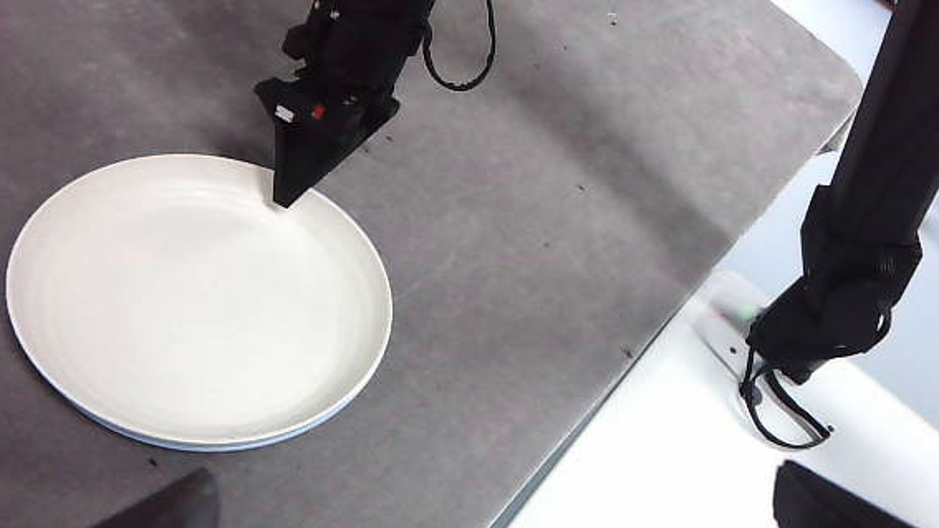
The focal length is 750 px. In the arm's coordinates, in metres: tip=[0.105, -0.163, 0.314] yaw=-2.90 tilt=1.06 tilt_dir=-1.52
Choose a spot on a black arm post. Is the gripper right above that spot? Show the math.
Black arm post: at (886, 158)
Spot straight below the gripper: below the image
Offset right in the image ≈ 0.293 m
Offset up in the image ≈ 0.313 m
Image right, in the arm's axes = (cos(yaw), sin(yaw)) = (cos(-2.90), sin(-2.90)) = (-0.971, -0.239)
Image up, in the arm's axes = (-sin(yaw), cos(yaw)) = (0.239, -0.971)
Move = offset right · image right + offset up · image up = 0.293 · (-0.971, -0.239) + 0.313 · (0.239, -0.971) = (-0.210, -0.374) m
New position = tip + move = (0.105, -0.163) + (-0.210, -0.374) = (-0.105, -0.537) m
Distance to move = √((-0.210)² + (-0.374)²) = 0.429 m
Lined up (within 0.02 m)? 0.429 ≥ 0.02, so no
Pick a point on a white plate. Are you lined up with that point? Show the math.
White plate: at (191, 295)
Spot straight below the gripper: below the image
Offset right in the image ≈ -0.105 m
Offset up in the image ≈ 0.237 m
Image right, in the arm's axes = (cos(yaw), sin(yaw)) = (cos(-2.90), sin(-2.90)) = (-0.971, -0.239)
Image up, in the arm's axes = (-sin(yaw), cos(yaw)) = (0.239, -0.971)
Move = offset right · image right + offset up · image up = -0.105 · (-0.971, -0.239) + 0.237 · (0.239, -0.971) = (0.159, -0.205) m
New position = tip + move = (0.105, -0.163) + (0.159, -0.205) = (0.264, -0.368) m
Distance to move = √(0.159² + (-0.205)²) = 0.259 m
Lined up (within 0.02 m)? 0.259 ≥ 0.02, so no
